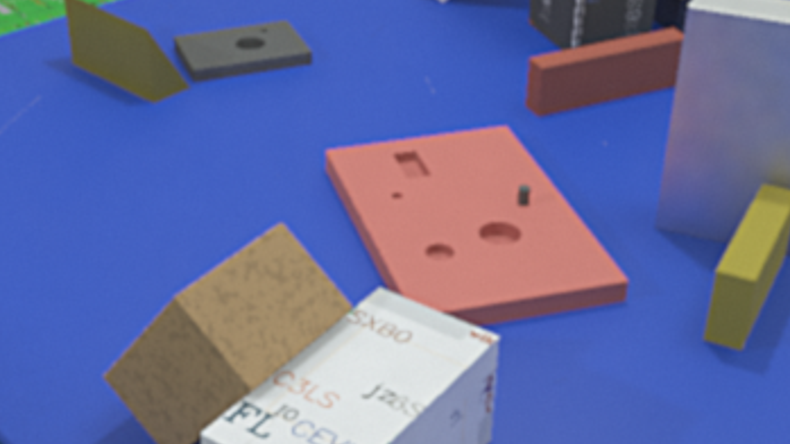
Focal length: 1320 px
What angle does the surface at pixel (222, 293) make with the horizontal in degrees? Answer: ~38°.
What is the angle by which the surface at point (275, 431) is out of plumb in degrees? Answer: ~90°.
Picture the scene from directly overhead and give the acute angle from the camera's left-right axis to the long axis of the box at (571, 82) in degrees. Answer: ~26°.
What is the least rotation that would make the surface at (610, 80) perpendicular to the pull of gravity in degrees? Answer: ~90°.
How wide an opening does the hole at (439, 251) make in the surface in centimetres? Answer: ~1.4 centimeters.
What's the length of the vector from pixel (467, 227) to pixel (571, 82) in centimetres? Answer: ~15.5 centimeters.
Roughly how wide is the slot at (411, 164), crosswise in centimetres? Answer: ~1.3 centimeters.
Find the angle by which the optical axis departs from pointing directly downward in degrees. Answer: ~58°.
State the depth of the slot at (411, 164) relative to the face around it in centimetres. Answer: ~0.6 centimeters.
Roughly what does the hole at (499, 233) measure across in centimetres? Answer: ~2.0 centimeters.
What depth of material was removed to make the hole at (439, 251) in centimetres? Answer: ~0.5 centimeters.
